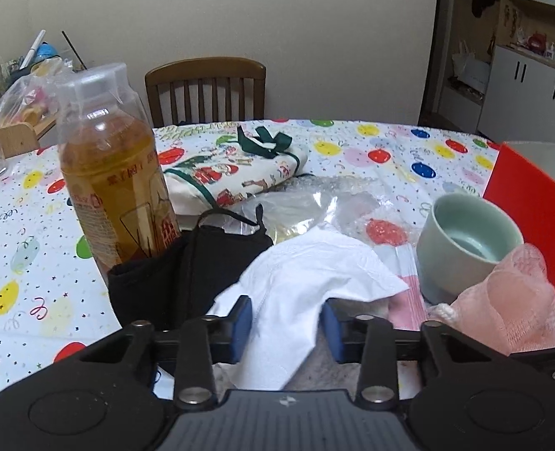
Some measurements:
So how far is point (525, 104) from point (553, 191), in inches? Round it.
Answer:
89
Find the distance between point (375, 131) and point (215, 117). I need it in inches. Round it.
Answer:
31
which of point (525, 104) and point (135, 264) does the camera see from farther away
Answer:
point (525, 104)
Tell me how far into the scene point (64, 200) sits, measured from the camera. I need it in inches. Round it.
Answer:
15
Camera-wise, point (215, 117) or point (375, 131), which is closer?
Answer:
point (375, 131)
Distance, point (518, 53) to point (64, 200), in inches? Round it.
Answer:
108
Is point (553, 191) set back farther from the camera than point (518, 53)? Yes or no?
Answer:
no
